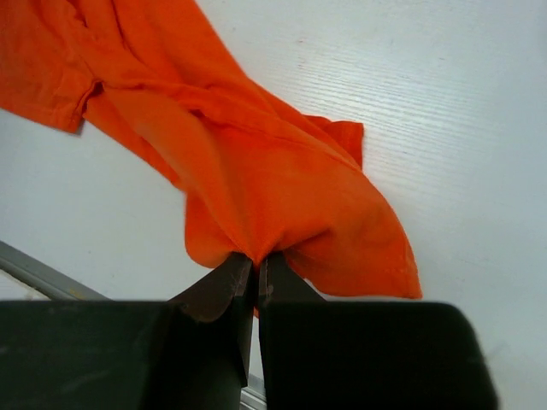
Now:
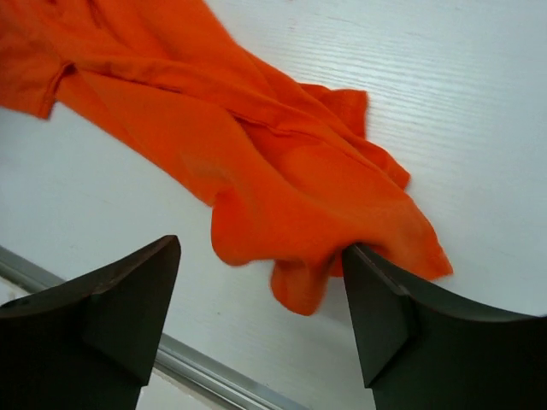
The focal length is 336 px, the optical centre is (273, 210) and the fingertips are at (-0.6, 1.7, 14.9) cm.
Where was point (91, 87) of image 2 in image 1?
[116, 107]
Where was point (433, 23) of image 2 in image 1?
[422, 69]
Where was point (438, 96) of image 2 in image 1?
[424, 130]
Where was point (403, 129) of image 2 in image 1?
[395, 157]
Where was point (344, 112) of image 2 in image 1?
[344, 140]
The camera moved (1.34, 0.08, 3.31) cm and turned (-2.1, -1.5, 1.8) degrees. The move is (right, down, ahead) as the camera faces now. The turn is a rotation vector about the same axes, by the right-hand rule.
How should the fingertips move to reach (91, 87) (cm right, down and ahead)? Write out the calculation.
In image 1: (116, 107)
Lens distortion: small
With the camera's turn undone = (116, 107) rotated by (2.1, 1.5, -1.8) degrees = (122, 100)
Disparity in x = 122 − 91 = 31 px
Pixels from centre = 122 − 273 = -151 px
Depth = (focal length × move right − pixels from centre × move ahead) ÷ disparity = (336 × 1.34 − (-151) × 3.31) ÷ 31 = (450.24 − (-499.81)) ÷ 31 = 950.05 ÷ 31 = 30.6 cm
Right of the camera ≈ -16.8 cm
Down from the camera ≈ -11.3 cm
Offset = (right, down, depth) − fingertips = (-16.8, -11.3, 30.6) − (-0.6, 1.7, 14.9) = (-16.2, -13.0, 15.7) cm
If I closed now, would that point be between the fingertips? no
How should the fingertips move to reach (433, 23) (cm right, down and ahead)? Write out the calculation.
In image 1: (422, 69)
Lens distortion: small
With the camera's turn undone = (422, 69) rotated by (2.1, 1.5, -1.8) degrees = (430, 48)
Disparity in y = 48 − 23 = 25 px
Pixels from centre = 48 − 210 = -162 px
Depth = (focal length × move down − pixels from centre × move ahead) ÷ disparity = (336 × 0.08 − (-162) × 3.31) ÷ 25 = (26.88 − (-536.22)) ÷ 25 = 563.1 ÷ 25 = 22.5 cm
Right of the camera ≈ 10.9 cm
Down from the camera ≈ -12.7 cm
Offset = (right, down, depth) − fingertips = (10.9, -12.7, 22.5) − (-0.6, 1.7, 14.9) = (11.5, -14.4, 7.6) cm
If I closed now, would that point be between the fingertips? no
